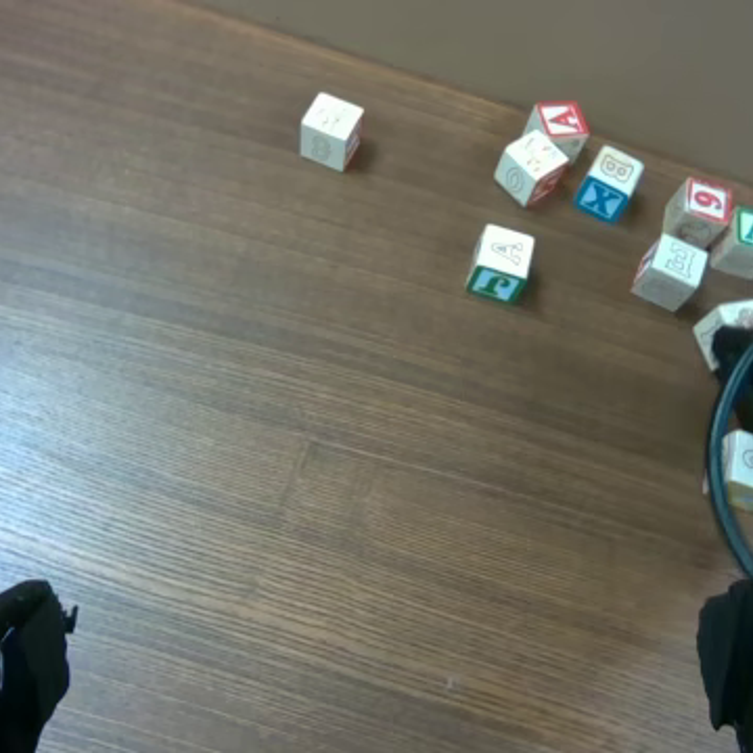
If a laser pointer held at the pale cube seen at 697,216 put its dot on the cat cube seen at 530,168, in which direction across the image was it shining, left or right?
Answer:
Left
To shift the view from the cat cube seen at 530,168 toward the pale cube seen at 697,216, should the camera pan right or left?
Answer:
Right
